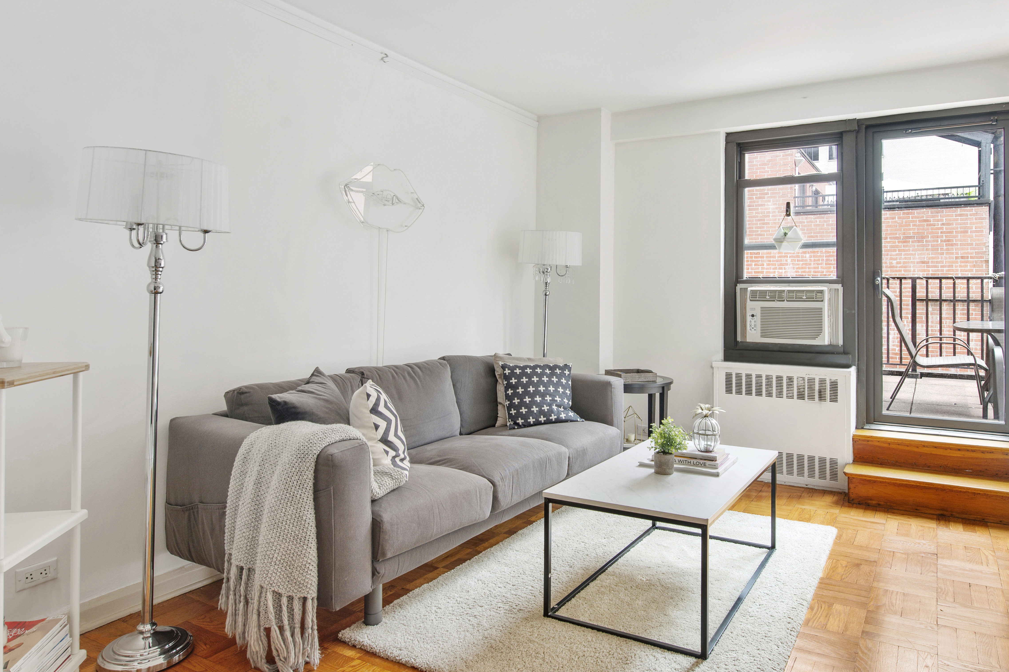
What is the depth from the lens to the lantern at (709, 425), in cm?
270.1
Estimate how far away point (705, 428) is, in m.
2.640
